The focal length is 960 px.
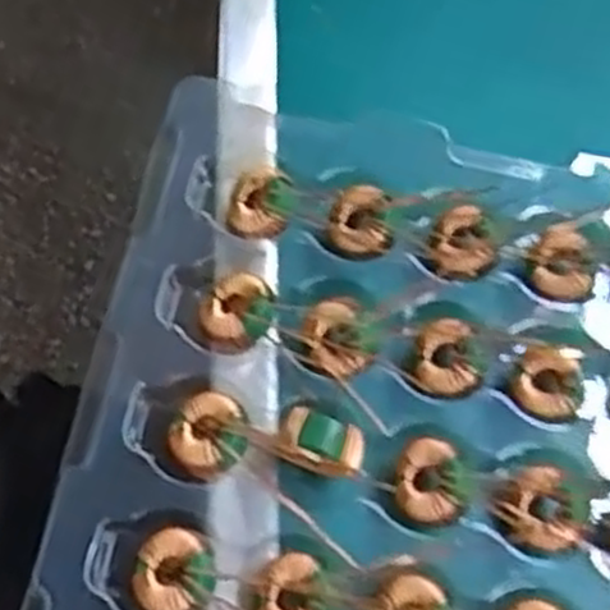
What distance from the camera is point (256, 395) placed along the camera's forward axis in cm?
27.5

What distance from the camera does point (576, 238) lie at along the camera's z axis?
299 mm

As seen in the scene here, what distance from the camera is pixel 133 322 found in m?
0.279

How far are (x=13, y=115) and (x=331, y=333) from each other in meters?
0.943

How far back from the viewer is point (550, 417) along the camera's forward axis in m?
0.282

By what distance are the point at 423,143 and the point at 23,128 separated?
35.55 inches

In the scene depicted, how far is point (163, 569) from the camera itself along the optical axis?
260mm

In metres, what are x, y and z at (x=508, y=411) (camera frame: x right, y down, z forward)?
(0.057, 0.029, 0.280)

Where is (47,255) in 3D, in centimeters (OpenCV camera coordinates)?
(-29.3, -5.7, 107.8)

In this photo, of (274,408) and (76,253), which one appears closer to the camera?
(274,408)

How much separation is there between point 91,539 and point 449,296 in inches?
4.81

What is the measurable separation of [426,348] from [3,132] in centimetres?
93.8

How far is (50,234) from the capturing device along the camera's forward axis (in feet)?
3.552

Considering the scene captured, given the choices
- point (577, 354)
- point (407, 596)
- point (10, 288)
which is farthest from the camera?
point (10, 288)

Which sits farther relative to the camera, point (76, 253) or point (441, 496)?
point (76, 253)

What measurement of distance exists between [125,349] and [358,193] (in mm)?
85

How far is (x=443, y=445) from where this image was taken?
0.892ft

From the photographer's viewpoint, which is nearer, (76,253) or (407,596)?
(407,596)

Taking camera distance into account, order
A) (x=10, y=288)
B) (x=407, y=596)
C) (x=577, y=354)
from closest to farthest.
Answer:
(x=407, y=596)
(x=577, y=354)
(x=10, y=288)

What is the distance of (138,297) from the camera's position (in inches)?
11.08

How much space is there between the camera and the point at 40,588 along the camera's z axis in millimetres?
256

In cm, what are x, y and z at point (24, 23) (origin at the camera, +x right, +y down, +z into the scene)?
(-35.7, -35.7, 117.5)
